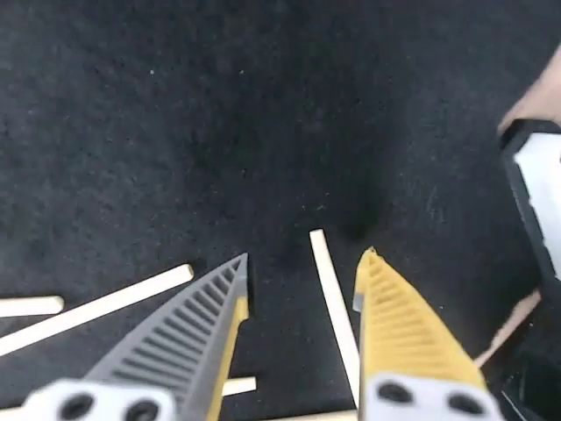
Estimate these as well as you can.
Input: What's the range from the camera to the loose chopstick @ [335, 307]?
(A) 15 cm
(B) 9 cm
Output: A
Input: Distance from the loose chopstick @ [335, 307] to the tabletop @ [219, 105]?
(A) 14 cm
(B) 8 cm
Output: B
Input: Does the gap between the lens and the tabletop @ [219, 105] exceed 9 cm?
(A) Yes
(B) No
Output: A
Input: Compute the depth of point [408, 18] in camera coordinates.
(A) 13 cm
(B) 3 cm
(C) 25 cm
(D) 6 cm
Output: A
